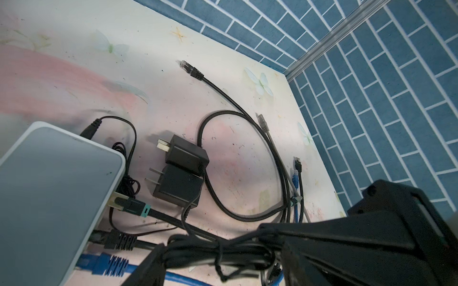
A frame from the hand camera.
right of the claw: the blue plug at (106,265)? Answer yes or no.
Answer: No
right of the claw: the small white switch at (49,197)? Answer yes or no.
Answer: No
right of the claw: the loose black plug at (191,69)? Answer yes or no.
Answer: No
What is the projected distance from the fingertips to the small white switch at (49,197) along the approach direction?
Answer: About 1.3 inches
Advance the TCP 20 inches along its approach direction: would it remain short of the loose black plug at (191,69)? Answer yes or no.
Answer: No
To center the gripper's aim on the blue plug at (106,265), which vertical direction in the camera picture?
Answer: Down
